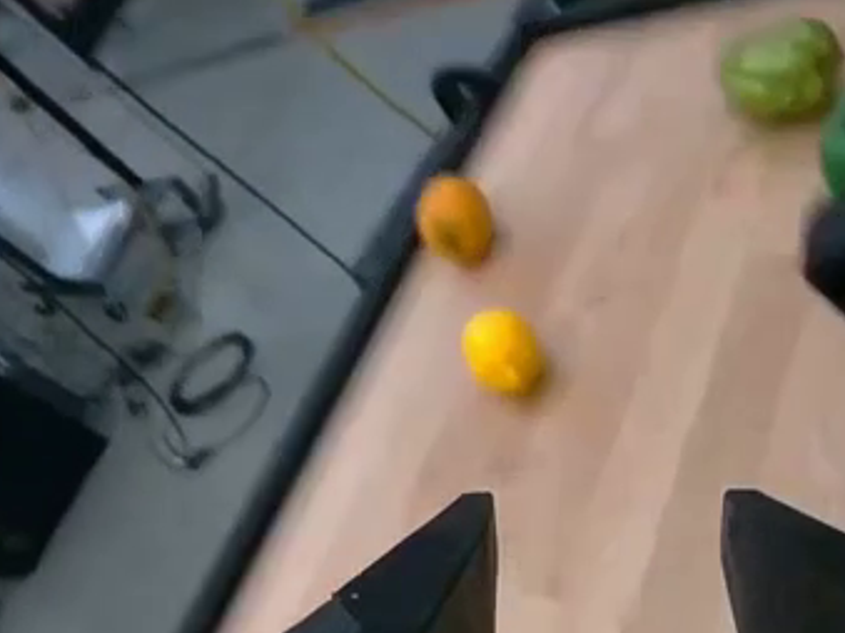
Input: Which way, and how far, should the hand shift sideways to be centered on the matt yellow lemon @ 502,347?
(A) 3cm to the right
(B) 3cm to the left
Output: B
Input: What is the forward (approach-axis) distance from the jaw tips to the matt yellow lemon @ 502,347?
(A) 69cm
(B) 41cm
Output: B
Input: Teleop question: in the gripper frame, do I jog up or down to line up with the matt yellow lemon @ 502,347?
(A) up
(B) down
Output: B
